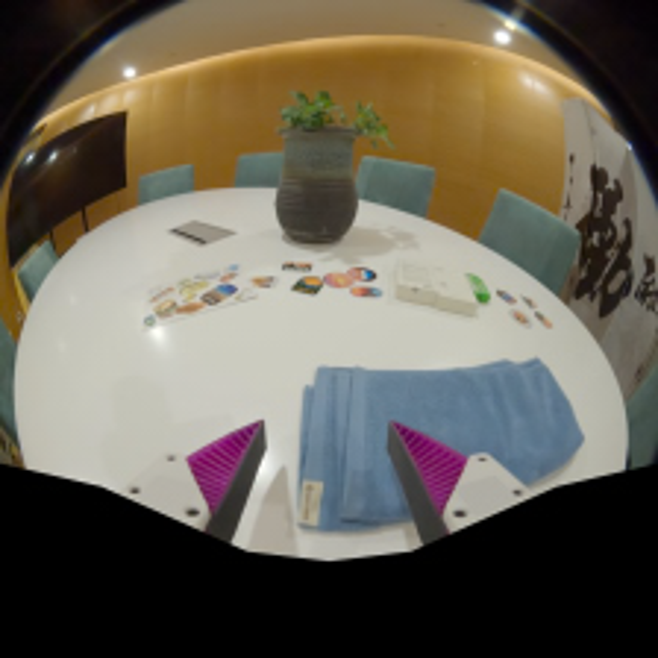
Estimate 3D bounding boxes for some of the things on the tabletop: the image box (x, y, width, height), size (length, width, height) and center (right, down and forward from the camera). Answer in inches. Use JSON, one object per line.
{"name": "blue towel", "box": [297, 367, 76, 165], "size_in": [6.7, 2.3, 0.8], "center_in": [0.0, 4.1, 8.7]}

